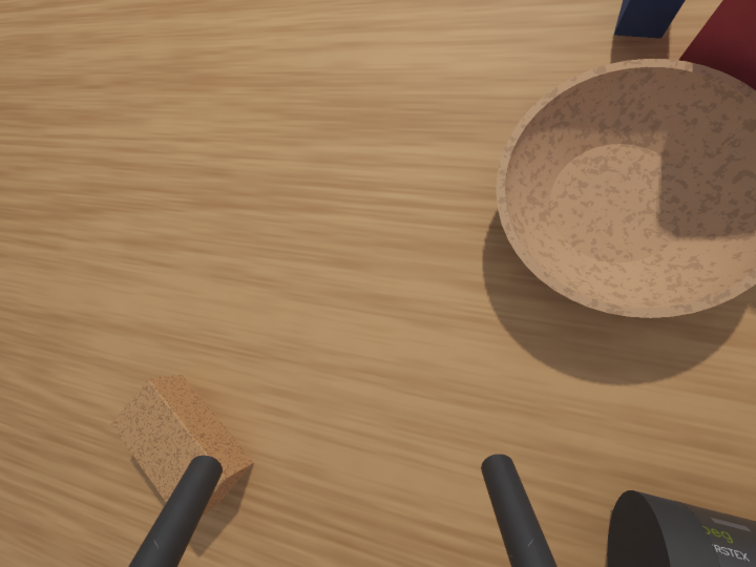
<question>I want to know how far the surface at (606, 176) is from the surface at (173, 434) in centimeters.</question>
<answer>27.1 cm</answer>
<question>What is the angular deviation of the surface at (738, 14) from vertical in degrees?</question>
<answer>0 deg</answer>
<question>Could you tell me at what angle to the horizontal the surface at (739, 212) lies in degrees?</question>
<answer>42 deg</answer>
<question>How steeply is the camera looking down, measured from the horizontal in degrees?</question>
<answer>74 deg</answer>
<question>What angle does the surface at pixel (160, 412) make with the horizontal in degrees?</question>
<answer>0 deg</answer>
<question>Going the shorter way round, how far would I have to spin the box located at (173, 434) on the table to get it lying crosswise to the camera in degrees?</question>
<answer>42 deg</answer>
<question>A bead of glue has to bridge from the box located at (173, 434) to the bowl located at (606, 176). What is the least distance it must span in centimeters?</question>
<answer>18.8 cm</answer>
